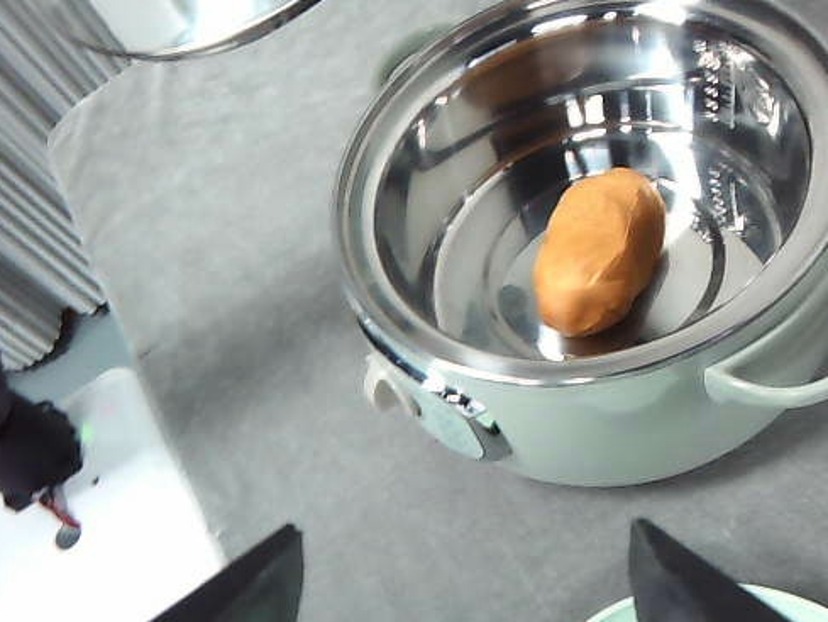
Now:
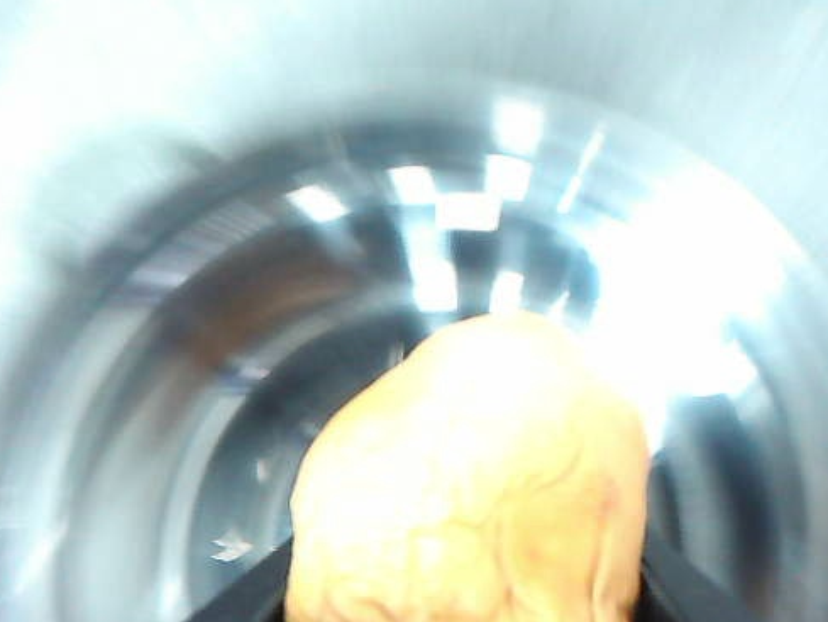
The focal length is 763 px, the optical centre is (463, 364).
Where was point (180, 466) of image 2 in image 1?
[441, 227]
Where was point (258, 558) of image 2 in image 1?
[487, 291]
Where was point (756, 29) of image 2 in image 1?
out of view
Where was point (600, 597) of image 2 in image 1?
moved
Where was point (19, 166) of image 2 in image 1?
[336, 119]
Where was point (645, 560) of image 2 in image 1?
on the gripper
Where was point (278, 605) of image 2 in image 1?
on the gripper
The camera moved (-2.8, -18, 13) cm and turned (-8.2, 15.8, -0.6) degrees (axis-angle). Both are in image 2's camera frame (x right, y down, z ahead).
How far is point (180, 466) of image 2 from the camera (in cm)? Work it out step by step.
Match in image 1: (441, 227)
Lens distortion: small
Without the rotation = (441, 227) rotated by (8.2, -15.8, 0.6) degrees = (220, 99)
Shift in y = 99 − 466 = -367 px
Pixels from centre = 99 − 364 = -265 px
Depth = (focal length × move down − pixels from centre × move ahead) ÷ shift = (763 × (-18) − (-265) × 13) ÷ (-367) = (-13734 − (-3445)) ÷ (-367) = -10289 ÷ (-367) = 28.0 cm
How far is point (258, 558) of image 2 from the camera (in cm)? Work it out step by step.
Match in image 1: (487, 291)
Lens distortion: small
Without the rotation = (487, 291) rotated by (8.2, -15.8, 0.6) degrees = (272, 173)
Shift in y = 173 − 558 = -385 px
Pixels from centre = 173 − 364 = -191 px
Depth = (focal length × move down − pixels from centre × move ahead) ÷ shift = (763 × (-18) − (-191) × 13) ÷ (-385) = (-13734 − (-2483)) ÷ (-385) = -11251 ÷ (-385) = 29.2 cm
